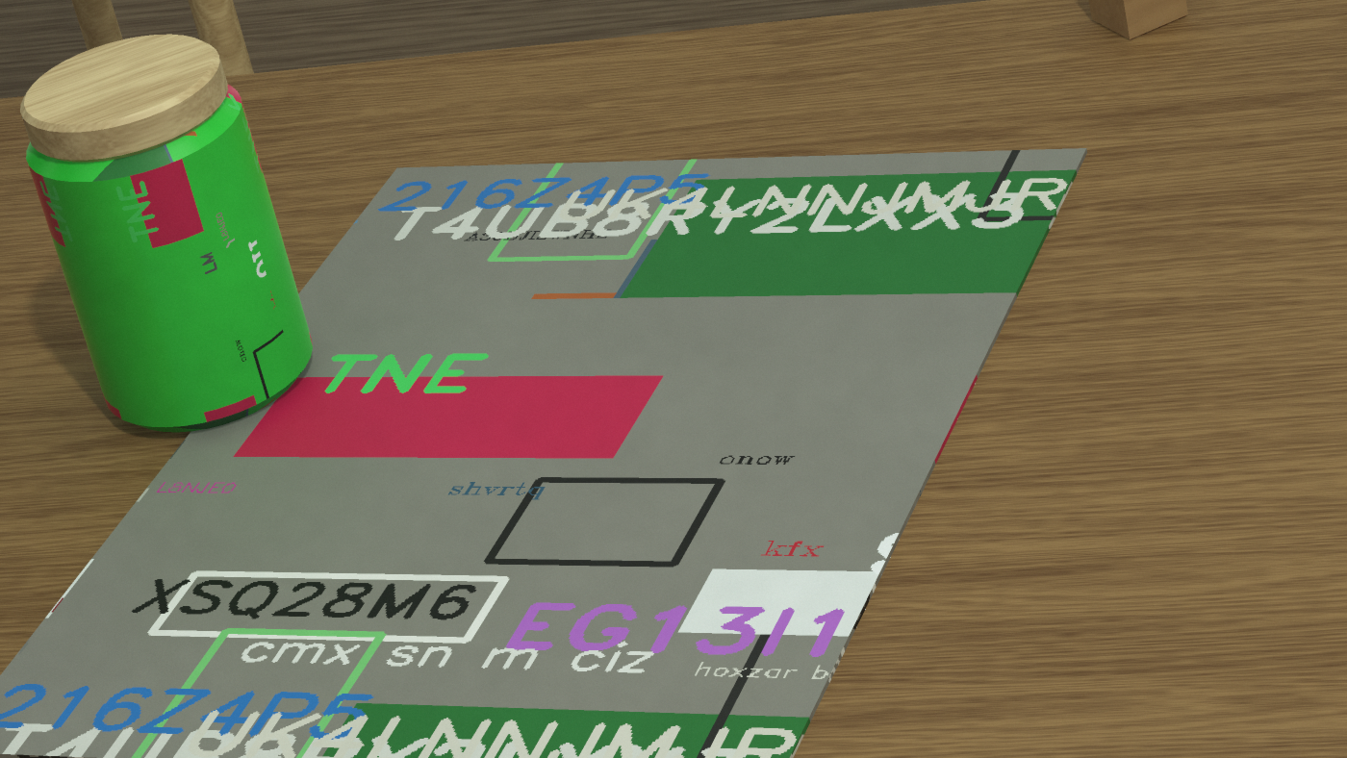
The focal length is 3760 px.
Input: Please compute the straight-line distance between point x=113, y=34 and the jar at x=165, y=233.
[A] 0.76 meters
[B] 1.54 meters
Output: B
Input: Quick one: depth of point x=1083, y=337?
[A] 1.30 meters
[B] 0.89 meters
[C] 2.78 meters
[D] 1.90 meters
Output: A
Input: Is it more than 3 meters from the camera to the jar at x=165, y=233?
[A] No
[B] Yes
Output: A
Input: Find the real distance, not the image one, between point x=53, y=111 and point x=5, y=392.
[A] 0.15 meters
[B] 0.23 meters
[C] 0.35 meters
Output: A
